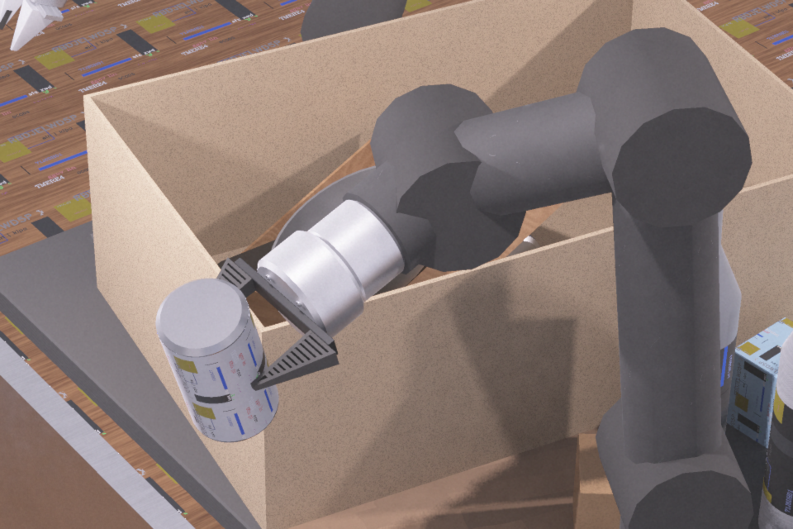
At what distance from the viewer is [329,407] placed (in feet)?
6.728

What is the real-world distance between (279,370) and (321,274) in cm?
7.4

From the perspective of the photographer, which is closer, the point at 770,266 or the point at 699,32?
the point at 770,266

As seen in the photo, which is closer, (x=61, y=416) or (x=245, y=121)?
(x=61, y=416)

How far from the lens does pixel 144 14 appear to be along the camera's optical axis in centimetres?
466.1

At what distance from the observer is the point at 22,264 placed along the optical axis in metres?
2.416

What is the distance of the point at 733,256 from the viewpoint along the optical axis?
2.183 meters

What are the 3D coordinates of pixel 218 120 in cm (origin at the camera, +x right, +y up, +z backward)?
(-17.1, 13.8, -233.9)

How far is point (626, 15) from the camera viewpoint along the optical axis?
250.9 cm

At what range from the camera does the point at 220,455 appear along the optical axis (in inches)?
84.97

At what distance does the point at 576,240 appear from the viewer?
6.823ft

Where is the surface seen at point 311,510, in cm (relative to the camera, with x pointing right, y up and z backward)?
(-7.4, -21.2, -210.7)

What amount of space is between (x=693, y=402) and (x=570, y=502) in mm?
365

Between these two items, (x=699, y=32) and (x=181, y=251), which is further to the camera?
(x=699, y=32)

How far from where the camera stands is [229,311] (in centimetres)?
169.3

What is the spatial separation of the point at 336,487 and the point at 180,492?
147.1 centimetres

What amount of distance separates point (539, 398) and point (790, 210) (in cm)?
28.1
